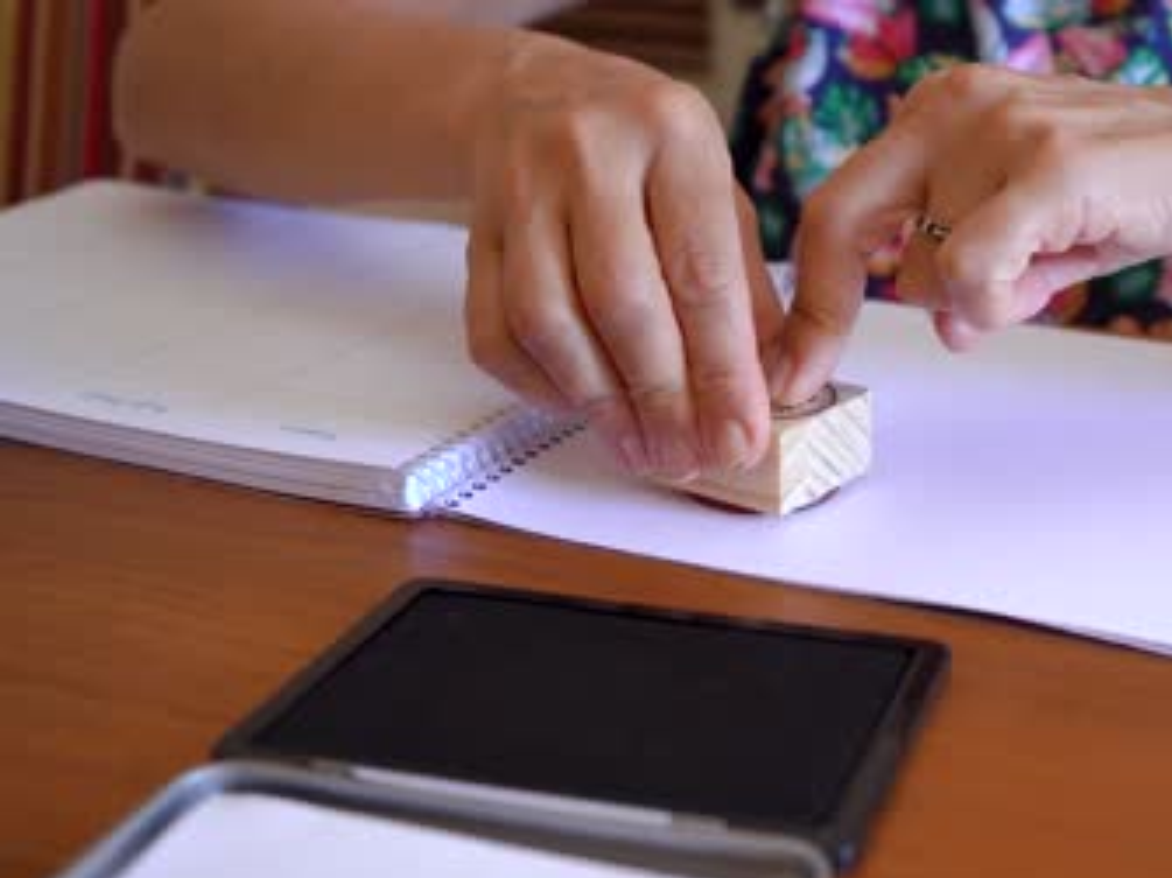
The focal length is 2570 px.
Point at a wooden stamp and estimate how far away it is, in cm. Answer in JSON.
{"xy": [802, 456], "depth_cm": 54.2}
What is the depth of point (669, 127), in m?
0.557
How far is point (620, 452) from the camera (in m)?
0.556
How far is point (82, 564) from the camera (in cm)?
53.1
